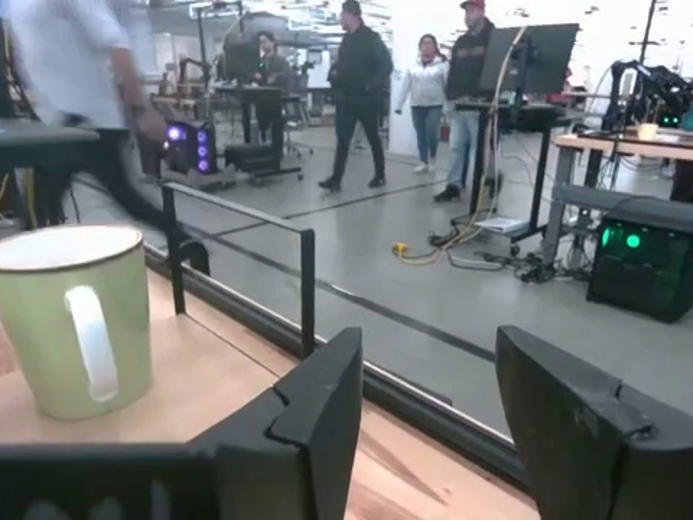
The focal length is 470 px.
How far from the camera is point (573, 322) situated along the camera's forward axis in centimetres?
230.4

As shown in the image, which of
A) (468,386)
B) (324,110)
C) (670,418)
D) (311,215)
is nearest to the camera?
(670,418)

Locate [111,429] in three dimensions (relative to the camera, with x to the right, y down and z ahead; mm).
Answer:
(-163, 119, 339)

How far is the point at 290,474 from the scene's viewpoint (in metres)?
0.054

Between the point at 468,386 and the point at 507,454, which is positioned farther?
the point at 468,386

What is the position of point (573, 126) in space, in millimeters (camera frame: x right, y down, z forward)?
(1390, -816, 2748)

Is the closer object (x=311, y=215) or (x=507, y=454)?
(x=507, y=454)

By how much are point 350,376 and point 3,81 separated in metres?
1.696

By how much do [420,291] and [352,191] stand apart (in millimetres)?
2090

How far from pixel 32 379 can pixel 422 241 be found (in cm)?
316.6

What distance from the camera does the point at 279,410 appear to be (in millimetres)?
67

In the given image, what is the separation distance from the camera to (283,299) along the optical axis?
258.6 centimetres

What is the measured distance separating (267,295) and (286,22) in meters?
3.427

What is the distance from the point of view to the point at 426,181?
4.763 m

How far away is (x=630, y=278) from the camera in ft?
7.852

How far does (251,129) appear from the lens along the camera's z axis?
4.892 m

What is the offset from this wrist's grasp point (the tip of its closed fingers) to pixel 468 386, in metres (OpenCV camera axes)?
(0.472, 0.487, 1.733)

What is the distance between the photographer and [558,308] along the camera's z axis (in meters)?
2.455

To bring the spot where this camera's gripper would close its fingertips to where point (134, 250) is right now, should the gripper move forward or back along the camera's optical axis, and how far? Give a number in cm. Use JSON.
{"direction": "forward", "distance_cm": 22.9}

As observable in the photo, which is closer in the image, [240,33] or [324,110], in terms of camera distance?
[240,33]

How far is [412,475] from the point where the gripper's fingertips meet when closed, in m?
0.286

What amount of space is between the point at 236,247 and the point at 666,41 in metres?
3.590

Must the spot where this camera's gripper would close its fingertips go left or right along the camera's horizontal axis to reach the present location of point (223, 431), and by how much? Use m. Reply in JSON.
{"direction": "left", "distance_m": 0.036}

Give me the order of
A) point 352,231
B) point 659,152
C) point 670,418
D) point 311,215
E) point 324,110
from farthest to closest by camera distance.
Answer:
point 324,110 → point 311,215 → point 352,231 → point 659,152 → point 670,418

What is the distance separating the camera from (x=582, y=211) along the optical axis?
2.811m

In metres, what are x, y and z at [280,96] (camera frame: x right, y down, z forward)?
(-0.646, -1.642, 4.759)

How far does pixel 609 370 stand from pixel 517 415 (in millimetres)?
2182
